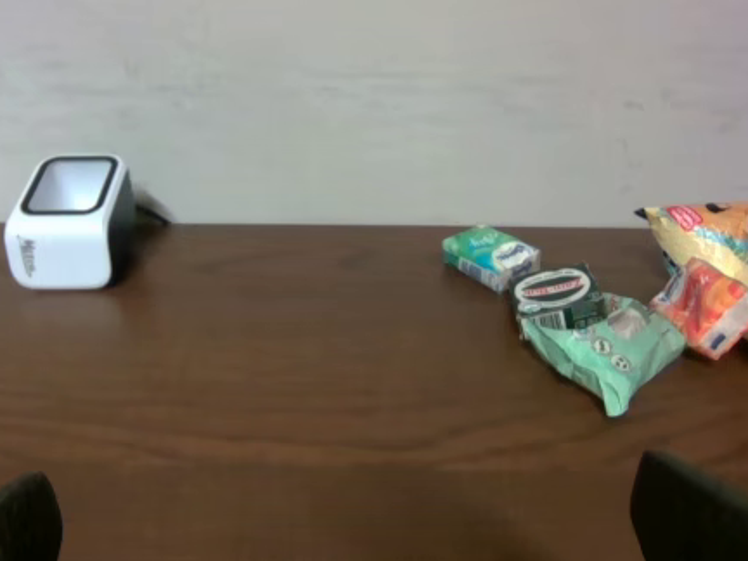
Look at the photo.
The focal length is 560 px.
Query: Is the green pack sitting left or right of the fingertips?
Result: right
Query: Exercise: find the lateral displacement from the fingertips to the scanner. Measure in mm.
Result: left 217
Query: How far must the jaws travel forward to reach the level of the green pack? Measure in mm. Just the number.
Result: 406
